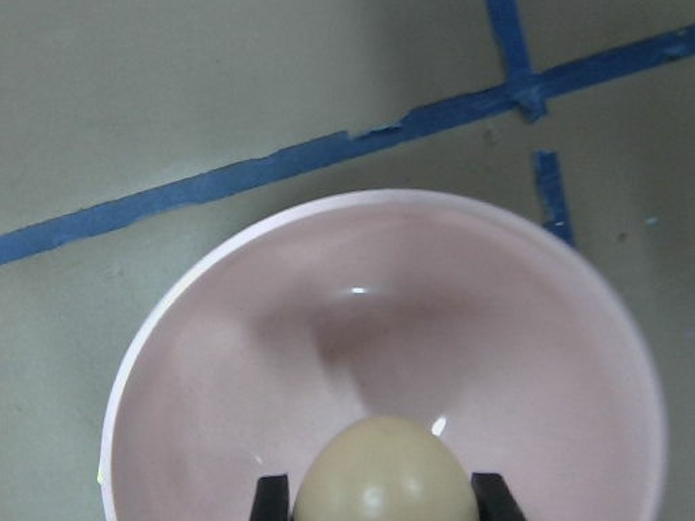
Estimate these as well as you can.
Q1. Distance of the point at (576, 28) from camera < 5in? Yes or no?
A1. No

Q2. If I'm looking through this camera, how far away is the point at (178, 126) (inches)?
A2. 8.5

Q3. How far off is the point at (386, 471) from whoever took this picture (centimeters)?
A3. 14.4

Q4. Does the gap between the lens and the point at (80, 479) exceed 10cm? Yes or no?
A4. Yes

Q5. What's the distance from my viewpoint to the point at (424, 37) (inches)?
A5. 8.3

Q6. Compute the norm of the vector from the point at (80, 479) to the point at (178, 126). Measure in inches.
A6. 5.3

